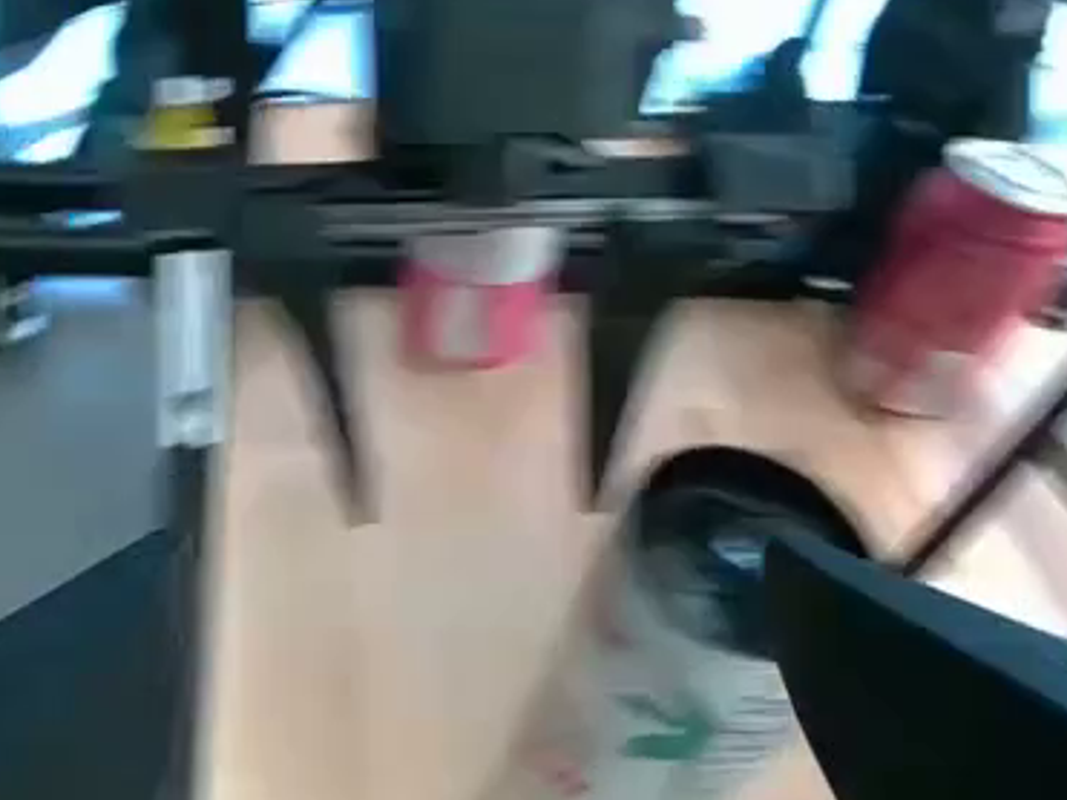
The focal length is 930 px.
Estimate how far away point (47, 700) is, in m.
0.069
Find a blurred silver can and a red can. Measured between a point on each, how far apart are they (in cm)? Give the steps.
Blurred silver can: at (631, 697), depth ≈ 19.7 cm
Red can: at (959, 266), depth ≈ 39.2 cm
Offset across the image ≈ 22.1 cm
Depth offset = 39.2 − 19.7 = 19.5 cm
Straight-line distance = √(offset across the image² + depth offset²) = √(22.1² + 19.5²) = 29.5 cm
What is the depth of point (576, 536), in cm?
38.0
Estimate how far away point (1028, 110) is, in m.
0.419
